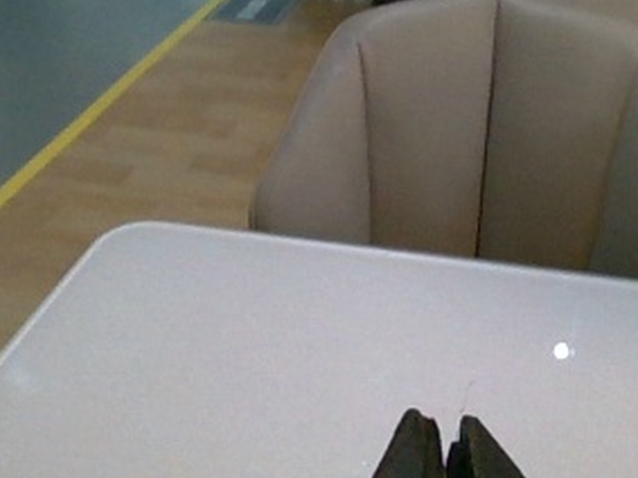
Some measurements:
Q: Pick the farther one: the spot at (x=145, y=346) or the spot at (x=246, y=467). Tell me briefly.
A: the spot at (x=145, y=346)
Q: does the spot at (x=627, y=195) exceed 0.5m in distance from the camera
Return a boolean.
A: True
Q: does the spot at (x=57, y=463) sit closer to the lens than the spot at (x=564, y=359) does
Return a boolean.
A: True
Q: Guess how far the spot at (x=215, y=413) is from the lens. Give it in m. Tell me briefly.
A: Close to 0.643m.
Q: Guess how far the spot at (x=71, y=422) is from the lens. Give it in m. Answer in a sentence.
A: It's about 0.634m away.
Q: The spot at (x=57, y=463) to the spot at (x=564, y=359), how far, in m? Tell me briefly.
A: Around 0.390m.
